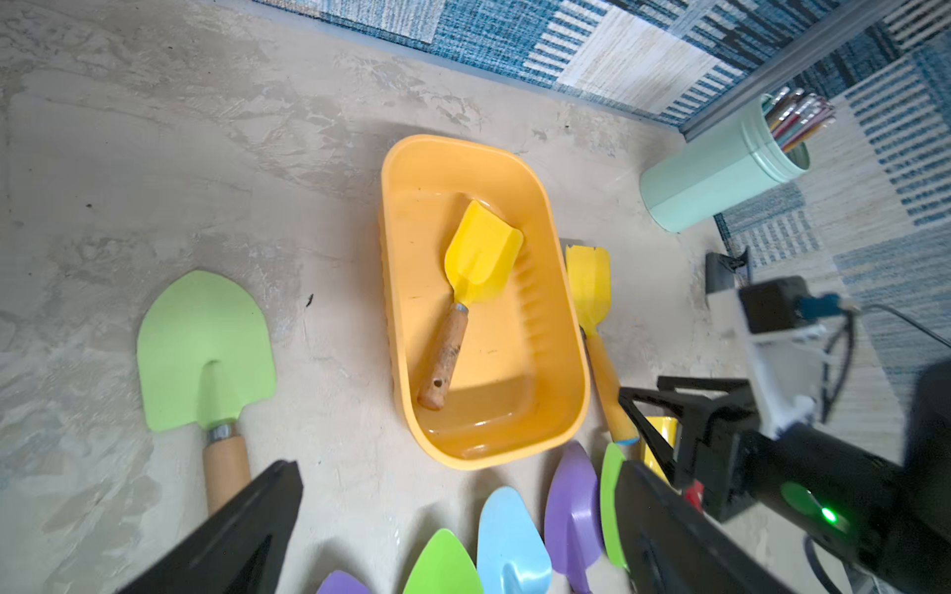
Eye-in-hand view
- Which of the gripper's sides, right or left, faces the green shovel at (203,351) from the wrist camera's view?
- Left
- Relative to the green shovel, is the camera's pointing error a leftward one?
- No
